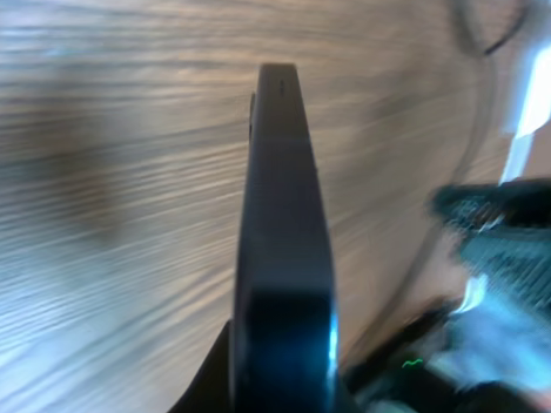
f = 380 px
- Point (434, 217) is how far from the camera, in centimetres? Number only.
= 44.0
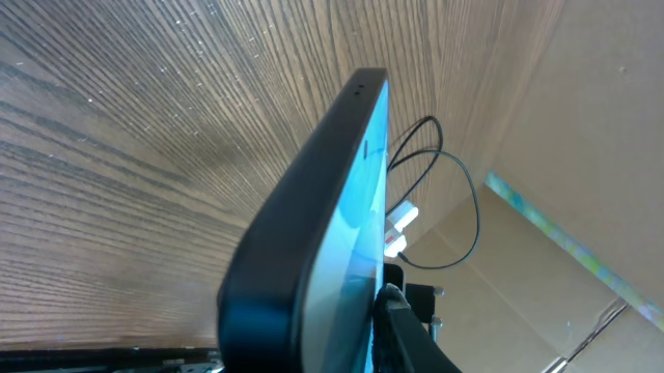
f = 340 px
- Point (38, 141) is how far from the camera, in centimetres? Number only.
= 18.1
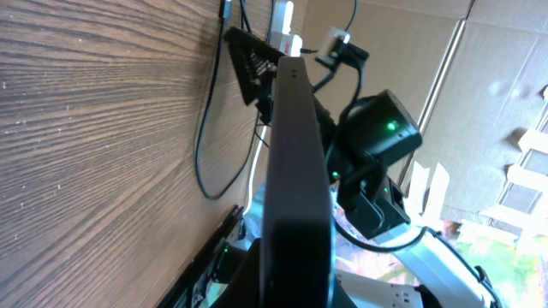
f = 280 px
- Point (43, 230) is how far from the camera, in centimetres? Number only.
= 17.4
